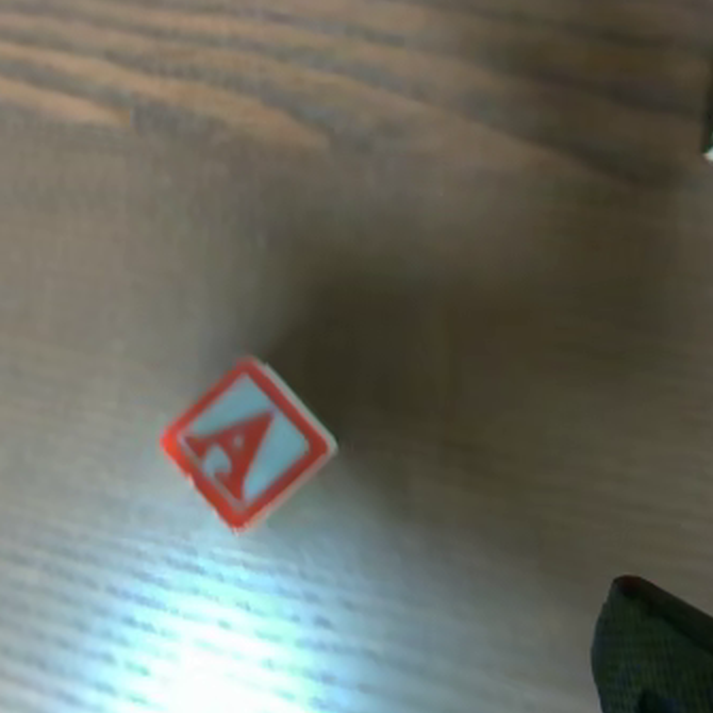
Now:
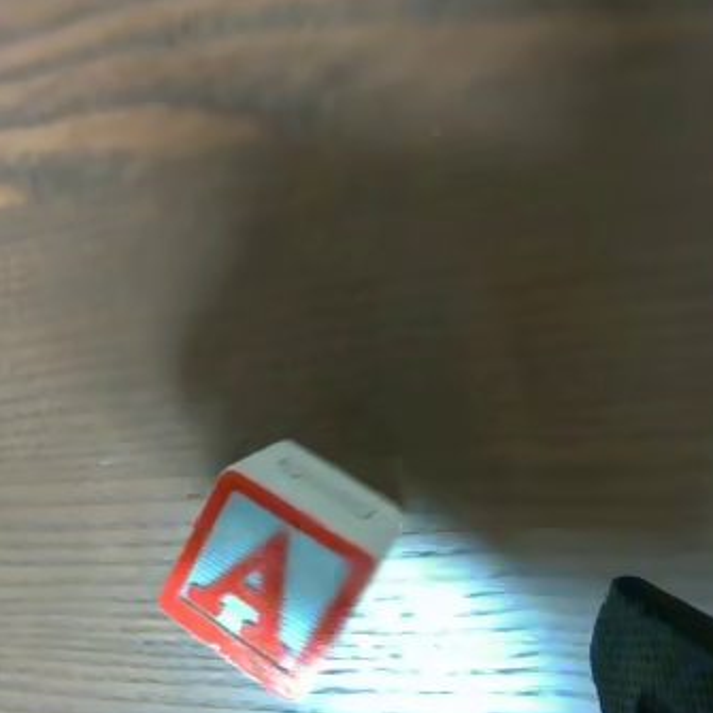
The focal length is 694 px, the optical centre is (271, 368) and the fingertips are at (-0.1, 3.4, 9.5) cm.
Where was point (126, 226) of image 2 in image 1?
[201, 175]
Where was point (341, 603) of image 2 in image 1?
[293, 473]
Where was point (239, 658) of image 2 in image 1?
[208, 494]
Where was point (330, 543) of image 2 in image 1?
[302, 428]
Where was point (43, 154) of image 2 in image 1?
[153, 98]
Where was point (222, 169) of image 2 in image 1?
[290, 162]
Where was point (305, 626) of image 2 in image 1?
[262, 483]
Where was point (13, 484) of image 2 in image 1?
[33, 338]
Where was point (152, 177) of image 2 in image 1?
[234, 147]
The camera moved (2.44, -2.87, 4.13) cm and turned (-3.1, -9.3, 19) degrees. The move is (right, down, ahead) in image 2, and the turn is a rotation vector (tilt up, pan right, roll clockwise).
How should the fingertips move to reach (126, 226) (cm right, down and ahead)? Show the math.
Same point in image 1: (201, 175)
Lens distortion: small
Corrected for the turn = (201, 175) rotated by (3.1, 9.3, -19) degrees = (246, 152)
Disparity in x = 246 − 126 = 120 px
Pixels from centre = 246 − 271 = -25 px
Depth = (focal length × move right − pixels from centre × move ahead) ÷ disparity = (694 × 2.44 − (-25) × 4.13) ÷ 120 = (1693.36 − (-103.25)) ÷ 120 = 1796.61 ÷ 120 = 15.0 cm
Right of the camera = (x − centre x) × depth ÷ focal length = (126 − 271) × 15.0 ÷ 694 = -3.1 cm
Down from the camera = (y − centre y) × depth ÷ focal length = (226 − 368) × 15.0 ÷ 694 = -3.1 cm
Offset = (right, down, depth) − fingertips = (-3.1, -3.1, 15.0) − (-0.1, 3.4, 9.5) = (-3.0, -6.5, 5.5) cm
Would closing now pinch that exact spot? no
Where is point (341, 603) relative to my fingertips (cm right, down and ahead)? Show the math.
Same point in image 1: (293, 473)
Lens distortion: small
Corrected for the turn = (293, 473) rotated by (3.1, 9.3, -19) degrees = (432, 406)
Disparity in y = 406 − 603 = -197 px
Pixels from centre = 406 − 368 = 38 px
Depth = (focal length × move down − pixels from centre × move ahead) ÷ disparity = (694 × (-2.87) − 38 × 4.13) ÷ (-197) = (-1991.78 − 156.94) ÷ (-197) = -2148.72 ÷ (-197) = 10.9 cm
Right of the camera = (x − centre x) × depth ÷ focal length = (341 − 271) × 10.9 ÷ 694 = 1.1 cm
Down from the camera = (y − centre y) × depth ÷ focal length = (603 − 368) × 10.9 ÷ 694 = 3.7 cm
Offset = (right, down, depth) − fingertips = (1.1, 3.7, 10.9) − (-0.1, 3.4, 9.5) = (1.2, 0.3, 1.4) cm
Would closing now pinch that exact spot? maybe
